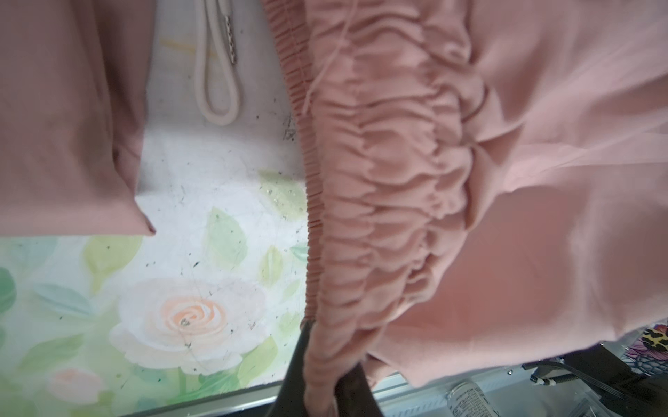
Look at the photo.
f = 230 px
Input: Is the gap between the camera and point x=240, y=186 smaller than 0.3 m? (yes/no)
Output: Yes.
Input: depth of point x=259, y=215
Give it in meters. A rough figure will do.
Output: 0.17 m.
